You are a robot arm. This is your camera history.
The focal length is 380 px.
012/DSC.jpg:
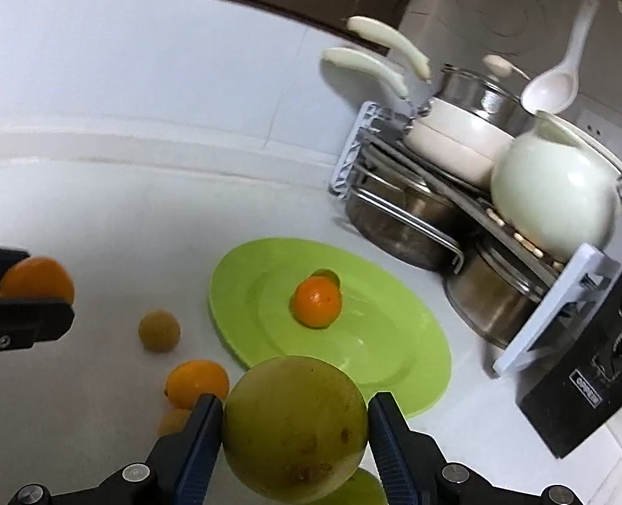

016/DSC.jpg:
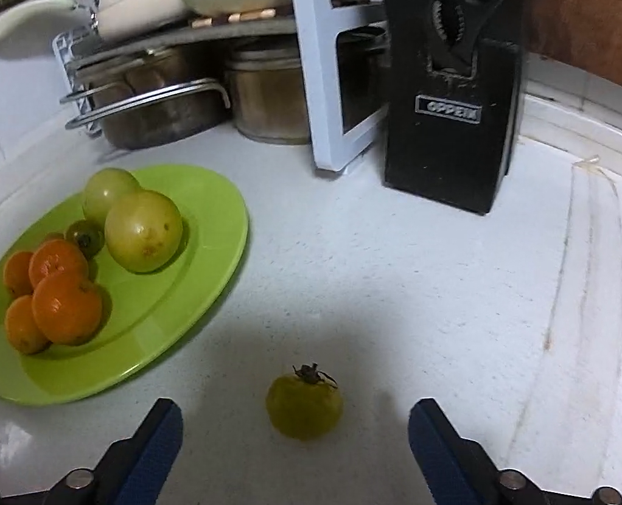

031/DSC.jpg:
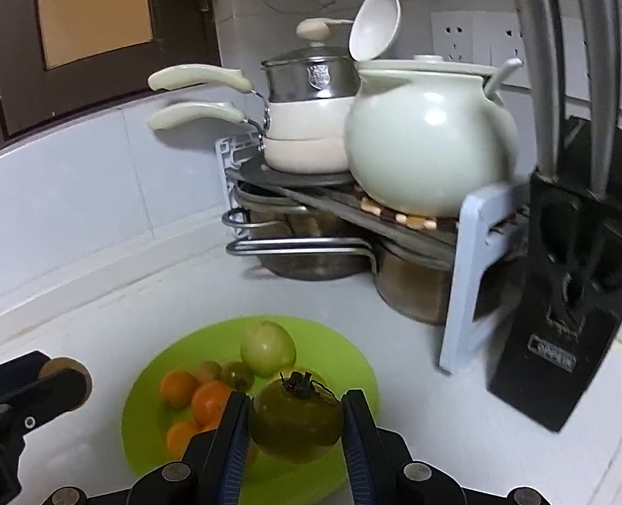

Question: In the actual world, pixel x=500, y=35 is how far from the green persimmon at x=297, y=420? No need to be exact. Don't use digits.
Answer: forty-five centimetres

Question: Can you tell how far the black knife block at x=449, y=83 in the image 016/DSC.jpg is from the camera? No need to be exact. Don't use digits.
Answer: twenty-one centimetres

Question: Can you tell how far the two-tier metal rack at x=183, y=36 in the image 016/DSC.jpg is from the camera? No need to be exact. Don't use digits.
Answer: twenty-six centimetres

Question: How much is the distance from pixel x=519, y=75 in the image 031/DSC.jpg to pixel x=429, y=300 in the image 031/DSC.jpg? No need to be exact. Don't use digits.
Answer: twenty-eight centimetres

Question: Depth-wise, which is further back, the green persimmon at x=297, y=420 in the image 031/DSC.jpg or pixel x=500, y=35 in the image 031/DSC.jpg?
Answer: pixel x=500, y=35 in the image 031/DSC.jpg

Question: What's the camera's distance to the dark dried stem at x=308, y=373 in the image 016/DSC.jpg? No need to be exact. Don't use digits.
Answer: fourteen centimetres

